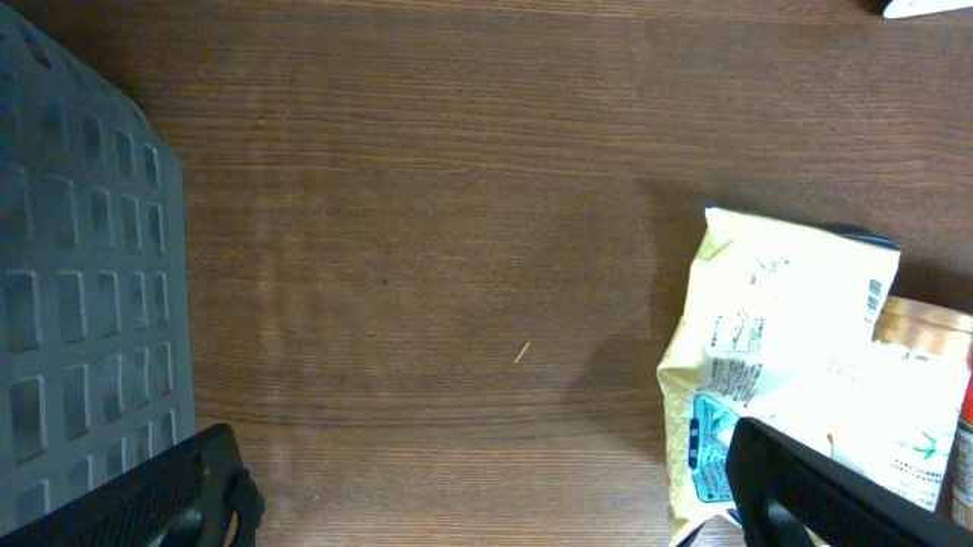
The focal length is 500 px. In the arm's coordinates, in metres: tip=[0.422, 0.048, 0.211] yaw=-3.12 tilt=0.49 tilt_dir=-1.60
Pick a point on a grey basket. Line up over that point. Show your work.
Grey basket: pixel (96, 373)
Where the gripper would land: (479, 338)
Gap right in the image ~ -0.170 m
Gap up in the image ~ -0.007 m
Image right, in the arm's axes = (cos(yaw), sin(yaw)) = (cos(-3.12), sin(-3.12)) = (-1.000, -0.022)
Image up, in the arm's axes = (-sin(yaw), cos(yaw)) = (0.022, -1.000)
Move = gap right * image right + gap up * image up = -0.170 * (-1.000, -0.022) + (-0.007) * (0.022, -1.000) = (0.170, 0.011) m
Goal = tip + move = (0.422, 0.048) + (0.170, 0.011) = (0.592, 0.059) m
Distance to move = sqrt(0.170**2 + 0.011**2) = 0.170 m
Lined up before the move (within 0.02 m)? 0.170 >= 0.02, so no
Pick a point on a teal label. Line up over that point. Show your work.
Teal label: pixel (715, 420)
Where the gripper would land: (479, 338)
Gap right in the image ~ 0.130 m
Gap up in the image ~ -0.040 m
Image right, in the arm's axes = (cos(yaw), sin(yaw)) = (cos(-3.12), sin(-3.12)) = (-1.000, -0.022)
Image up, in the arm's axes = (-sin(yaw), cos(yaw)) = (0.022, -1.000)
Move = gap right * image right + gap up * image up = 0.130 * (-1.000, -0.022) + (-0.040) * (0.022, -1.000) = (-0.131, 0.037) m
Goal = tip + move = (0.422, 0.048) + (-0.131, 0.037) = (0.291, 0.085) m
Distance to move = sqrt((-0.131)**2 + 0.037**2) = 0.136 m
Lined up before the move (within 0.02 m)? 0.136 >= 0.02, so no
